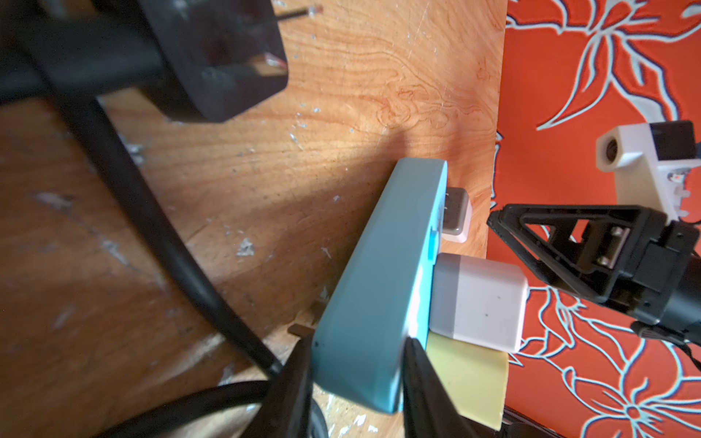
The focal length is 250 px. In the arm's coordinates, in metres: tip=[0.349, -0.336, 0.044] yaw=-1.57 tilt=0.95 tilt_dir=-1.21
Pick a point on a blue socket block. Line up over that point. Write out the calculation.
Blue socket block: at (376, 312)
Going straight down, the gripper lands at: (301, 321)
Offset right in the image ≈ 0.001 m
Offset up in the image ≈ 0.018 m
Image right, in the arm's axes = (cos(yaw), sin(yaw)) = (cos(-1.57), sin(-1.57)) = (0.001, -1.000)
Image up, in the arm's axes = (-sin(yaw), cos(yaw)) = (1.000, 0.001)
Move = offset right × image right + offset up × image up = 0.001 × (0.001, -1.000) + 0.018 × (1.000, 0.001) = (0.018, -0.001) m
Goal = tip + move = (0.349, -0.336) + (0.018, -0.001) = (0.367, -0.337) m
Distance to move = √(0.018² + (-0.001)²) = 0.018 m
Lined up already (within 0.02 m)? 0.018 < 0.02, so yes
